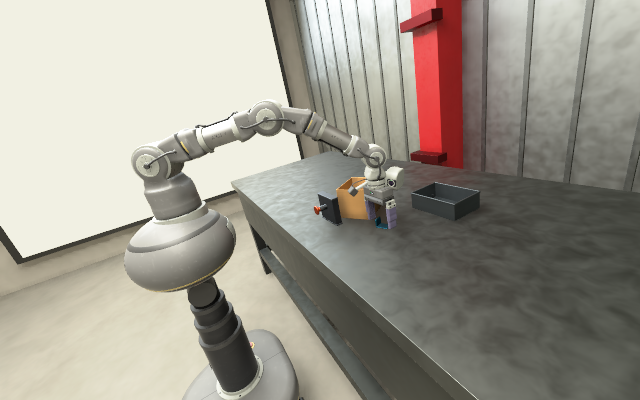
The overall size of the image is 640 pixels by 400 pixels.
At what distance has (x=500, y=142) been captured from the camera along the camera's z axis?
1.83 metres

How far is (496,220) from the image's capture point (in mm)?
824

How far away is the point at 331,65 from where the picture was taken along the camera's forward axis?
10.540ft

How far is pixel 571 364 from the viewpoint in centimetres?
41.2

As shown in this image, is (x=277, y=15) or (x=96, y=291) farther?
(x=277, y=15)

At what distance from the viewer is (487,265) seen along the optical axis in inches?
25.55

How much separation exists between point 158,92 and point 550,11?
3442 millimetres

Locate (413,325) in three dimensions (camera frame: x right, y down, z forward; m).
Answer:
(0.186, 0.250, 0.533)

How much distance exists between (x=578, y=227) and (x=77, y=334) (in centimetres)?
298.2

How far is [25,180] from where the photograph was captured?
2670 millimetres

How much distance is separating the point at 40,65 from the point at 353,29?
3.03m

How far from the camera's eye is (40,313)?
7.834 feet

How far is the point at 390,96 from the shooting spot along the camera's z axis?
2560 mm

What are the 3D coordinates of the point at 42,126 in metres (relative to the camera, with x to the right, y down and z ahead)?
(-2.739, -0.726, 2.641)

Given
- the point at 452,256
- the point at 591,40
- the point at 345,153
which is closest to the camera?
the point at 452,256

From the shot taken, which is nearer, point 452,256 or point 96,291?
point 452,256

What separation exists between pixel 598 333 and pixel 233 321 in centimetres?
100.3

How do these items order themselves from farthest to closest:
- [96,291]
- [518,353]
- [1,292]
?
[1,292]
[96,291]
[518,353]

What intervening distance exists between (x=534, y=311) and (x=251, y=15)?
3.93 metres

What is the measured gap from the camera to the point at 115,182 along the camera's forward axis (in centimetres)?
301.9

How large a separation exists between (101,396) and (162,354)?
0.32 meters

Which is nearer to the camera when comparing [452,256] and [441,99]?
[452,256]

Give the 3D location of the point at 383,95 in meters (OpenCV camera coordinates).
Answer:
(0.621, -1.023, 2.619)
